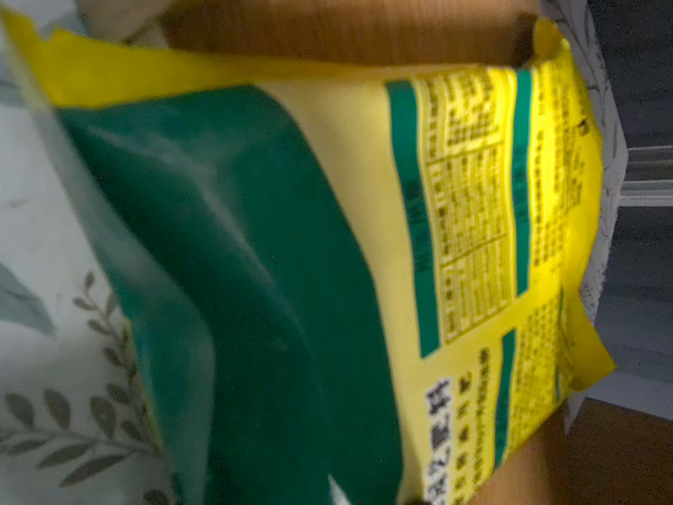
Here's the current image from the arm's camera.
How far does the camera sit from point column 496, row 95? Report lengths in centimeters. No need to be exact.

9cm.

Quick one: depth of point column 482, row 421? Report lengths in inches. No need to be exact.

4in.

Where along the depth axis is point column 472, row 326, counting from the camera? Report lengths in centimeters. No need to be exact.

9cm.

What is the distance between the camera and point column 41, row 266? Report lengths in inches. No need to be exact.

3in.

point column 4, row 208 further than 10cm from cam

No.

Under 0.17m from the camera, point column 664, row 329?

No.

